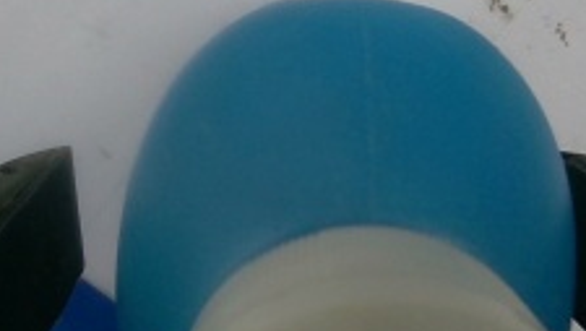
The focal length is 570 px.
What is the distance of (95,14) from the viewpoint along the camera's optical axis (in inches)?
8.27

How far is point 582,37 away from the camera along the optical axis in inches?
8.71

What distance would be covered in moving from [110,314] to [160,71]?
0.10 meters

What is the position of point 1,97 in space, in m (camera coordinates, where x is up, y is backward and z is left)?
(0.027, -0.216, 0.116)

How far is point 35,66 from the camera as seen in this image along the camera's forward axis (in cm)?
21.4

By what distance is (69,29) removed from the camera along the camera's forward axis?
0.692ft

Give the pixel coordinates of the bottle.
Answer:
(345, 178)

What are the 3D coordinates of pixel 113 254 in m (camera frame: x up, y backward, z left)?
(-0.037, -0.234, 0.076)

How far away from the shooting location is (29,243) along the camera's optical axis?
80 mm

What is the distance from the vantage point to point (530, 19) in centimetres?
21.9

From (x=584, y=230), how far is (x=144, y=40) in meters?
0.17

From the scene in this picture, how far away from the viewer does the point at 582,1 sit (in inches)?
8.58

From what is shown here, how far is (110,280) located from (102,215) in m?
0.03

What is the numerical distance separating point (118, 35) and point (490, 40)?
0.469 ft

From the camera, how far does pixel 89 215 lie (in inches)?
9.01
